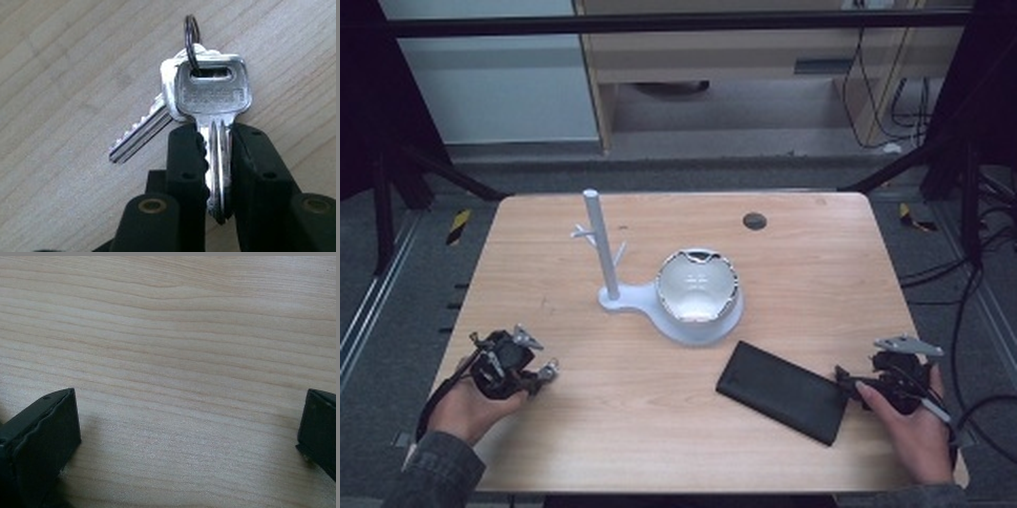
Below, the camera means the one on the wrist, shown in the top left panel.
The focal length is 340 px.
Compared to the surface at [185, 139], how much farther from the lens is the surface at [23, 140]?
3.5 cm

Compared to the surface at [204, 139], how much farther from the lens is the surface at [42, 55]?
3.4 cm

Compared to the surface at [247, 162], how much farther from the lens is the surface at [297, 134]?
3.8 cm

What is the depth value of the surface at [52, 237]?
12.3 cm

